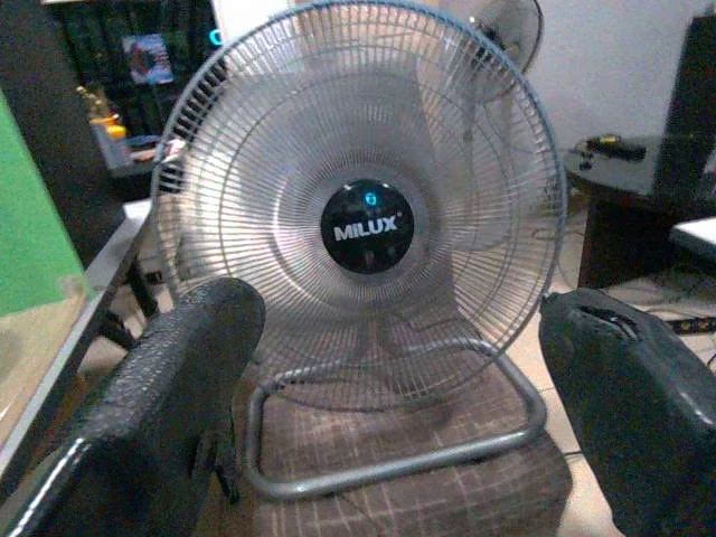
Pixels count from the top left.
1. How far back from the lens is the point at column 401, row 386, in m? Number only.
0.551
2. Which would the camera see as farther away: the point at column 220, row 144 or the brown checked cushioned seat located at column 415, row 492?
brown checked cushioned seat located at column 415, row 492
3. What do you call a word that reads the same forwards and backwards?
A palindrome
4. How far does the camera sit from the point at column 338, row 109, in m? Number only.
0.422
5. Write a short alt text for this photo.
Milux fan in a cluttered room
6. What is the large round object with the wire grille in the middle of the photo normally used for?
It is used to blow air around and keep people cool.
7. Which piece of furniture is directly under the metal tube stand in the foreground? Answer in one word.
Chair
